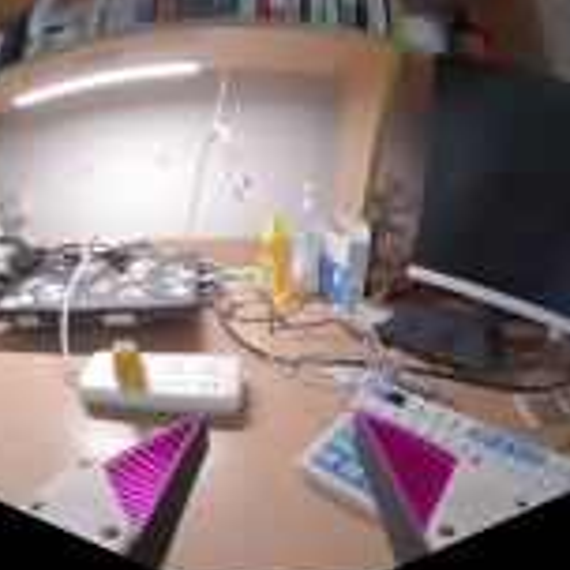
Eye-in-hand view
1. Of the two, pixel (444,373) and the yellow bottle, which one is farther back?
yellow bottle
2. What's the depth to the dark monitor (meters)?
0.339
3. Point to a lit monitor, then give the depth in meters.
not in the image
